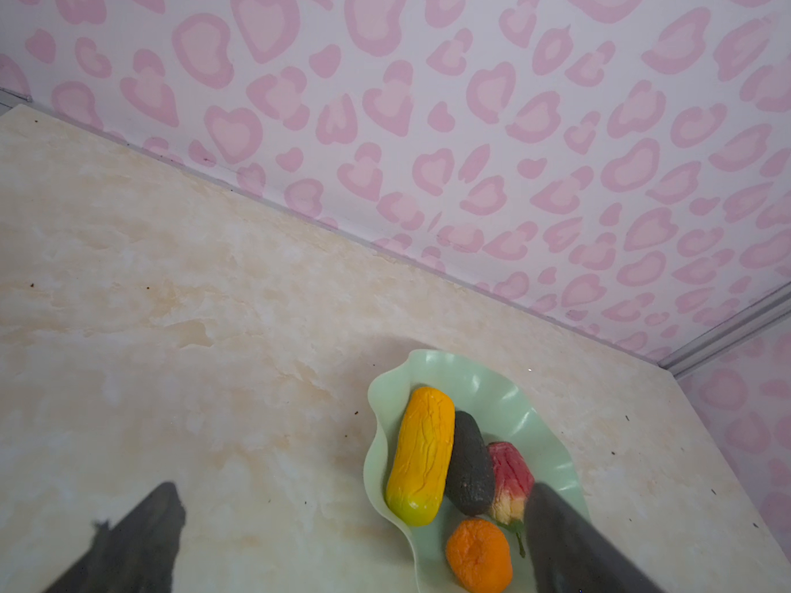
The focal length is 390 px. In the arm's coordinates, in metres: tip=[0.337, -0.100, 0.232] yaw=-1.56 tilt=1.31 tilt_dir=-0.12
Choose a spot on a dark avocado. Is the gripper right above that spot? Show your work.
Dark avocado: at (469, 484)
Where the gripper would land: below the picture
Offset right in the picture ≈ 0.197 m
Offset up in the picture ≈ 0.097 m
Picture right, in the arm's axes = (cos(yaw), sin(yaw)) = (cos(-1.56), sin(-1.56)) = (0.011, -1.000)
Picture up, in the arm's axes = (-sin(yaw), cos(yaw)) = (1.000, 0.011)
Move = offset right · picture right + offset up · picture up = 0.197 · (0.011, -1.000) + 0.097 · (1.000, 0.011) = (0.099, -0.196) m
Goal = tip + move = (0.337, -0.100) + (0.099, -0.196) = (0.436, -0.296) m
Distance to move = √(0.099² + (-0.196)²) = 0.220 m
Lined up (within 0.02 m)? 0.220 ≥ 0.02, so no
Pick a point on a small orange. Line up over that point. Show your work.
Small orange: at (476, 549)
Where the gripper would land: below the picture
Offset right in the picture ≈ 0.204 m
Offset up in the picture ≈ 0.056 m
Picture right, in the arm's axes = (cos(yaw), sin(yaw)) = (cos(-1.56), sin(-1.56)) = (0.011, -1.000)
Picture up, in the arm's axes = (-sin(yaw), cos(yaw)) = (1.000, 0.011)
Move = offset right · picture right + offset up · picture up = 0.204 · (0.011, -1.000) + 0.056 · (1.000, 0.011) = (0.058, -0.203) m
Goal = tip + move = (0.337, -0.100) + (0.058, -0.203) = (0.395, -0.303) m
Distance to move = √(0.058² + (-0.203)²) = 0.211 m
Lined up before the move (within 0.02 m)? 0.211 ≥ 0.02, so no
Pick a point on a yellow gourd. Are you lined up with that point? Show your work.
Yellow gourd: at (423, 455)
Where the gripper would land: below the picture
Offset right in the picture ≈ 0.155 m
Offset up in the picture ≈ 0.114 m
Picture right, in the arm's axes = (cos(yaw), sin(yaw)) = (cos(-1.56), sin(-1.56)) = (0.011, -1.000)
Picture up, in the arm's axes = (-sin(yaw), cos(yaw)) = (1.000, 0.011)
Move = offset right · picture right + offset up · picture up = 0.155 · (0.011, -1.000) + 0.114 · (1.000, 0.011) = (0.116, -0.154) m
Goal = tip + move = (0.337, -0.100) + (0.116, -0.154) = (0.453, -0.254) m
Distance to move = √(0.116² + (-0.154)²) = 0.193 m
Lined up (within 0.02 m)? 0.193 ≥ 0.02, so no
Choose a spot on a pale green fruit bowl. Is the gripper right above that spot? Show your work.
Pale green fruit bowl: at (484, 393)
Where the gripper would land: below the picture
Offset right in the picture ≈ 0.245 m
Offset up in the picture ≈ 0.191 m
Picture right, in the arm's axes = (cos(yaw), sin(yaw)) = (cos(-1.56), sin(-1.56)) = (0.011, -1.000)
Picture up, in the arm's axes = (-sin(yaw), cos(yaw)) = (1.000, 0.011)
Move = offset right · picture right + offset up · picture up = 0.245 · (0.011, -1.000) + 0.191 · (1.000, 0.011) = (0.194, -0.243) m
Goal = tip + move = (0.337, -0.100) + (0.194, -0.243) = (0.531, -0.343) m
Distance to move = √(0.194² + (-0.243)²) = 0.311 m
Lined up (within 0.02 m)? 0.311 ≥ 0.02, so no
